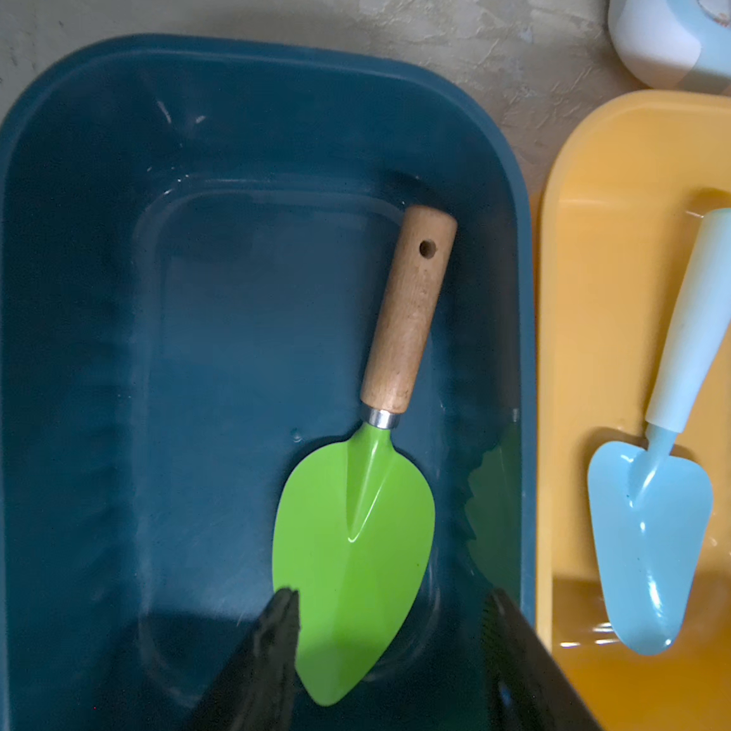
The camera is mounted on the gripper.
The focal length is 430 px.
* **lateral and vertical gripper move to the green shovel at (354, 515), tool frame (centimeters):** left 2.0; down 5.2
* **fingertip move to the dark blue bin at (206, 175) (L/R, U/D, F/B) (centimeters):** left 8.1; up 7.5; forward 13.1
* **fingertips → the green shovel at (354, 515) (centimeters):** 9.7
